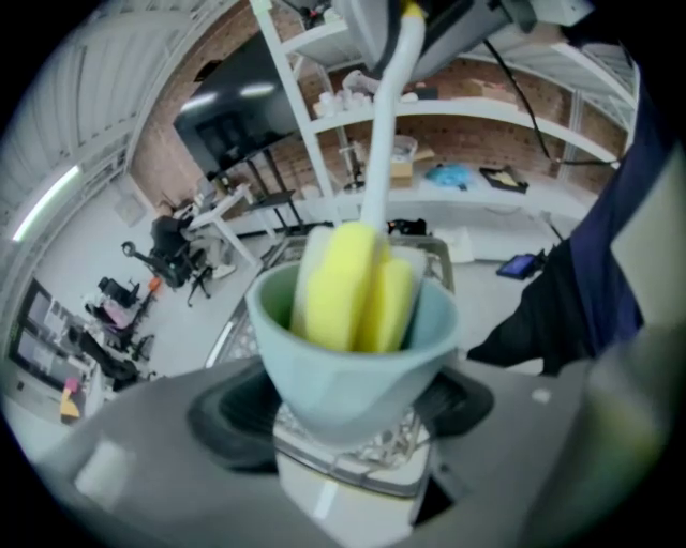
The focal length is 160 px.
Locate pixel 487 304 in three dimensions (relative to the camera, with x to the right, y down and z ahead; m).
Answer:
(0.960, 0.204, 0.868)

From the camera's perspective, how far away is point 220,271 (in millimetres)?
1639

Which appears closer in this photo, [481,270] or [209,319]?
[481,270]

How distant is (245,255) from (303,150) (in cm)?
119.1

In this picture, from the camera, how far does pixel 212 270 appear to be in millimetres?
1898

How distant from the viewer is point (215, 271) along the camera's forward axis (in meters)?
1.624

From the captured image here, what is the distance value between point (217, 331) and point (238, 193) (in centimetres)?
136.8

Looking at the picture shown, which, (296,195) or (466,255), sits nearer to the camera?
(466,255)

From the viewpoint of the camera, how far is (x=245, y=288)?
1523mm

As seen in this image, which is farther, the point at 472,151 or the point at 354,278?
the point at 472,151

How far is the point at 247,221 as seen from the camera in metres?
1.999

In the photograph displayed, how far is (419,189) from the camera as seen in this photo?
74.2 cm

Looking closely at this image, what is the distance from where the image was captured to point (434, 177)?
28.95 inches

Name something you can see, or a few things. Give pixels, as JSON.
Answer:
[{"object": "pale blue-green cup", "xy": [354, 358]}]

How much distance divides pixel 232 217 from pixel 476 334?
2.981m

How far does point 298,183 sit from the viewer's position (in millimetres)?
1498

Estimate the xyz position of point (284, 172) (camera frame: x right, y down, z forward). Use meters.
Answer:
(-0.603, -1.029, 1.420)

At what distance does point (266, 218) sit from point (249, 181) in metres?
0.484
